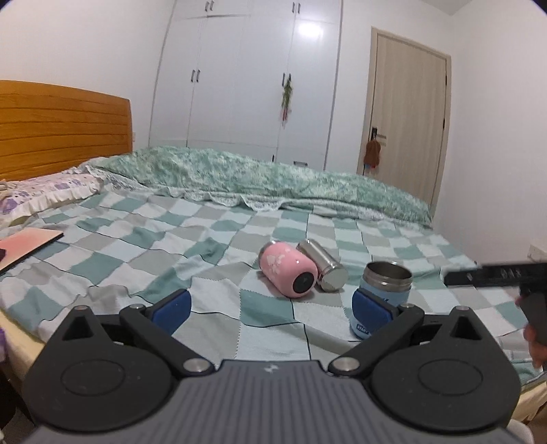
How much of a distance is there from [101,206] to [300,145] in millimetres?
1725

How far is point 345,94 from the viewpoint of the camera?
77.28 inches

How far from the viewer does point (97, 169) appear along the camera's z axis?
3.270ft

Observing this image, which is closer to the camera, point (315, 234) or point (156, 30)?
point (315, 234)

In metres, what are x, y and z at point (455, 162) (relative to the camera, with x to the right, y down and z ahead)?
(1.705, -0.614, 1.912)

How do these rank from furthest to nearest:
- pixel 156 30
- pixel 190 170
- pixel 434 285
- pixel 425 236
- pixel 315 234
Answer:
pixel 156 30 > pixel 190 170 > pixel 425 236 > pixel 315 234 > pixel 434 285

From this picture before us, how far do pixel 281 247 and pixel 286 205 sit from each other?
558mm

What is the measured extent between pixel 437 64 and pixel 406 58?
375 millimetres

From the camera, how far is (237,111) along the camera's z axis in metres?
2.085

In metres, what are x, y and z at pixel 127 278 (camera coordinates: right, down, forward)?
(-0.272, 0.094, 0.412)

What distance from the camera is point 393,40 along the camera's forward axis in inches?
68.73

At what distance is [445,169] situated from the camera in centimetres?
206.6

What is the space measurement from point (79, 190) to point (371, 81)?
2.301 metres

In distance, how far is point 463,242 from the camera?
1.762 metres

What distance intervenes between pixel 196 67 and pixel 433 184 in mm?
2535

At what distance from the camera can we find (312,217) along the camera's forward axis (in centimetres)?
96.5

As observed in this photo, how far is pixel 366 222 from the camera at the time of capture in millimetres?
1013

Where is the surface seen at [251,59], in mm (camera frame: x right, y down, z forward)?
(-207, -1507, 1927)

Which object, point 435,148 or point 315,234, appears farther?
point 435,148

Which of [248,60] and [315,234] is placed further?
[248,60]

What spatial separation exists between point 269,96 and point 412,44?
1.544 meters

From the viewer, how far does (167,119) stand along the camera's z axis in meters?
2.145

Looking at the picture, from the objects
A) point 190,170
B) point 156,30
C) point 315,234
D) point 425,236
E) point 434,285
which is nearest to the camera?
point 434,285
